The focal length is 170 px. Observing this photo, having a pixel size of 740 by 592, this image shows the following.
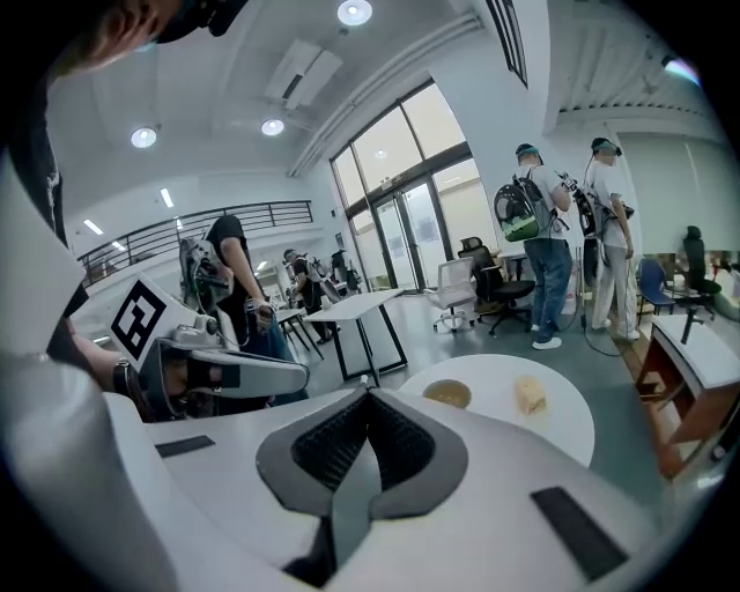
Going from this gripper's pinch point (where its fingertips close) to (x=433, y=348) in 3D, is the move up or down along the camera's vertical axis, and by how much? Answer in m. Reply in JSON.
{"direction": "down", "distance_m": 0.474}

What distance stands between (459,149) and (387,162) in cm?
160.7

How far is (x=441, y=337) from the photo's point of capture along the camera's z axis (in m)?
1.968

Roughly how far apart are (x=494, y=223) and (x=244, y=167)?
5.775 m

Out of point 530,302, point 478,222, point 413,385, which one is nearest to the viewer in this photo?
point 413,385

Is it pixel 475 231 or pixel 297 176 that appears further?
pixel 297 176

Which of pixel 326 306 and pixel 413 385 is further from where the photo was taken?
pixel 326 306

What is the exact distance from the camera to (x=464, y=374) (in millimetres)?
476

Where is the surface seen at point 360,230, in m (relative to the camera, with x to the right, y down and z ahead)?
(-0.273, -1.856, 4.442)

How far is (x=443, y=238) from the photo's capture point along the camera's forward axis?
10.370 ft

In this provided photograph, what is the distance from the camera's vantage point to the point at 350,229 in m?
4.564

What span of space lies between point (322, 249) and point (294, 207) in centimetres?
148.2

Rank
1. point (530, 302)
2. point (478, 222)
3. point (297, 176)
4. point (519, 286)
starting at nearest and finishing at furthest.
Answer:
point (519, 286), point (530, 302), point (478, 222), point (297, 176)

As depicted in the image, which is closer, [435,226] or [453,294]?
[453,294]

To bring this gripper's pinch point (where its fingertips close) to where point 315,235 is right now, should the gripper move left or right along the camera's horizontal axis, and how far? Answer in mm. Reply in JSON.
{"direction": "left", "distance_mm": 1596}

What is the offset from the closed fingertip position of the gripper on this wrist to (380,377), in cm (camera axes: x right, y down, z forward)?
(10.7, 68.2, 146.9)

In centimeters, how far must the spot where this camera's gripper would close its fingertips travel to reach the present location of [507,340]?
196.7

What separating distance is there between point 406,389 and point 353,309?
86.8cm

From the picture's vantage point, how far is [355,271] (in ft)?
14.336

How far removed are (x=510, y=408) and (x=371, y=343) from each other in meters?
2.050

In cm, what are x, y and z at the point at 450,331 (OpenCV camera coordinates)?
(98.8, 38.3, 202.5)

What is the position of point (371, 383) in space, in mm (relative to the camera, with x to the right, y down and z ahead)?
(12, 770, 1525)

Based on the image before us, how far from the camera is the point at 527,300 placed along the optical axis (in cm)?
188.1

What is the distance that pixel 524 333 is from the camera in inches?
56.53

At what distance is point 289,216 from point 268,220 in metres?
0.613

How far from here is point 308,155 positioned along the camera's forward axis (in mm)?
3813

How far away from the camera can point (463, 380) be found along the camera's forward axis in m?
0.453
